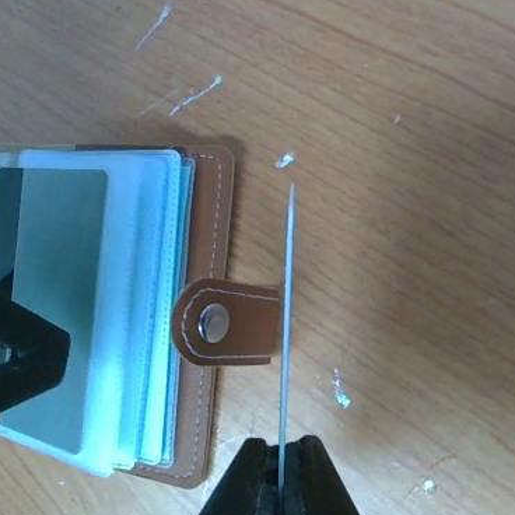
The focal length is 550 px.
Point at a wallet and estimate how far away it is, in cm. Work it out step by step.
Position in the image: (102, 237)
Edge pixels: (71, 462), (75, 146)
Size in pixels = √((75 − 71)² + (462 − 146)²) = 316 px
Actual size ≈ 9.9 cm
Depth = focal length × actual size ÷ size in pixels = 550 × 9.9 ÷ 316 = 17.2 cm
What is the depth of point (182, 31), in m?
0.177
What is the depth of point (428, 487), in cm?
14.6
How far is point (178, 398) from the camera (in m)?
0.165
